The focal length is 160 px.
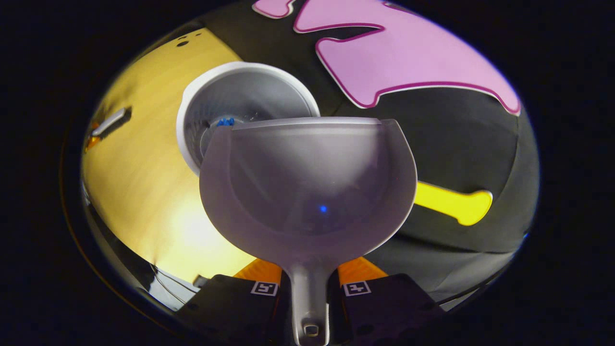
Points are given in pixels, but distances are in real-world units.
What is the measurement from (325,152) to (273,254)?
124 millimetres

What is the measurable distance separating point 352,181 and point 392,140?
7.4 cm

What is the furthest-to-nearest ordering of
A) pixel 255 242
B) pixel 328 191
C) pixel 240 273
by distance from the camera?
pixel 328 191
pixel 255 242
pixel 240 273

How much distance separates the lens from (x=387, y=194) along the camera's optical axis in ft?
0.48

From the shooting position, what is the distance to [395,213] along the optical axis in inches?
4.77

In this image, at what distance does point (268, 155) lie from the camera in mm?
161

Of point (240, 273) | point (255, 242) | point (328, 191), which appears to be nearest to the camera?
point (240, 273)

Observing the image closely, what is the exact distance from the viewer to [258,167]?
0.526 feet

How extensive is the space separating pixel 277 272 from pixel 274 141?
0.467 feet

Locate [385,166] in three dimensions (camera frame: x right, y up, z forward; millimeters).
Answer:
(87, 14, 158)

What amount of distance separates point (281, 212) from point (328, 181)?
61mm

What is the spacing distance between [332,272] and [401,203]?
91 millimetres

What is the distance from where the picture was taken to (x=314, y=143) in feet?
0.53

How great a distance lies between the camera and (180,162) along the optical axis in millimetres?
271

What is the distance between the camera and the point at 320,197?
6.20 inches

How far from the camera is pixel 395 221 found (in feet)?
0.37

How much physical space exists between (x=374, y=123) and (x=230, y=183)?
181 mm

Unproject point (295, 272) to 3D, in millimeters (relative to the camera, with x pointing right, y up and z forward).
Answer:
(-9, -77, 89)

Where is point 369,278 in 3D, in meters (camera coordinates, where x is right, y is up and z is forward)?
(0.039, -0.073, 0.071)

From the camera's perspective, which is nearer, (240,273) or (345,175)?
(240,273)

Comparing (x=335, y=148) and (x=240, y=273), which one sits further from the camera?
(x=335, y=148)

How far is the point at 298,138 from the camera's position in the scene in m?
0.16

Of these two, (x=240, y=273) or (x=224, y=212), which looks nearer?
(x=240, y=273)
